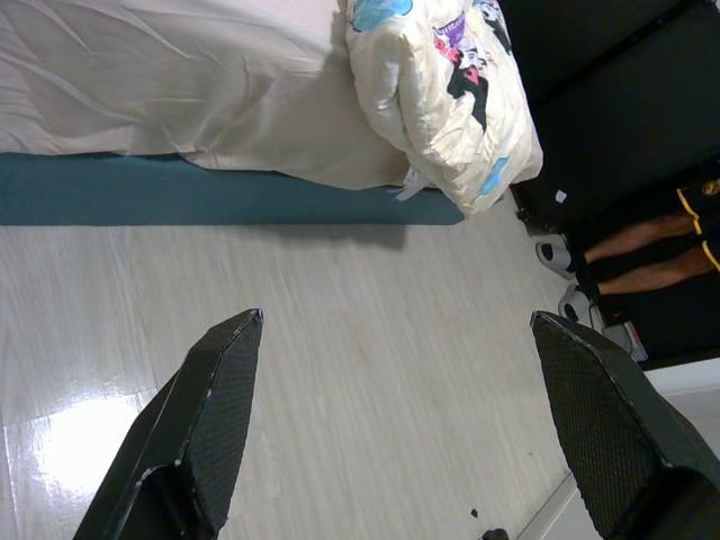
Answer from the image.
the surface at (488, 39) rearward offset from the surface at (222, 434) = 91.7 cm
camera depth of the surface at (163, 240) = 81.9 cm
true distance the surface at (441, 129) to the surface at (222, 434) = 68.4 cm
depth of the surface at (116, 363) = 70.3 cm
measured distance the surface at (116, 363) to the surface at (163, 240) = 23.6 cm
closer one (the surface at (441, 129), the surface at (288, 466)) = The surface at (441, 129)
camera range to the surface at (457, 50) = 76.0 cm
